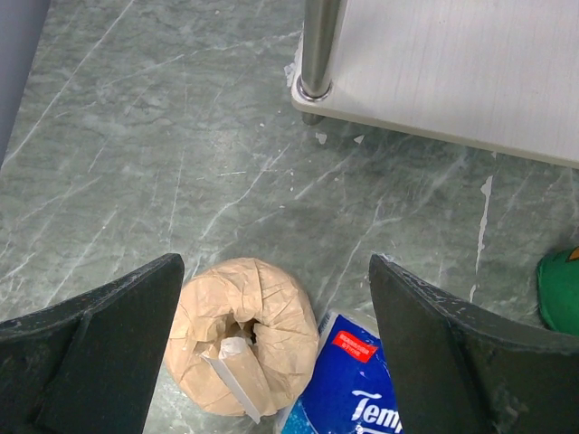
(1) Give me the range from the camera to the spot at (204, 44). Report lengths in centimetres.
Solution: The spot at (204, 44) sits about 38.0 centimetres away.
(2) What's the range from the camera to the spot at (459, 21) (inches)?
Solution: Roughly 12.2 inches.
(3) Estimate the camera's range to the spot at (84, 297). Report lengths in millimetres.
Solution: Approximately 97 millimetres.
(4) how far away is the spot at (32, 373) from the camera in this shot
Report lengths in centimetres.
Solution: Somewhere near 6.6 centimetres.
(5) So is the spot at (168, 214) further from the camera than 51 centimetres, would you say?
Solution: No.
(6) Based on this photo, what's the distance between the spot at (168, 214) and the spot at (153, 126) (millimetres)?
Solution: It's about 96 millimetres.
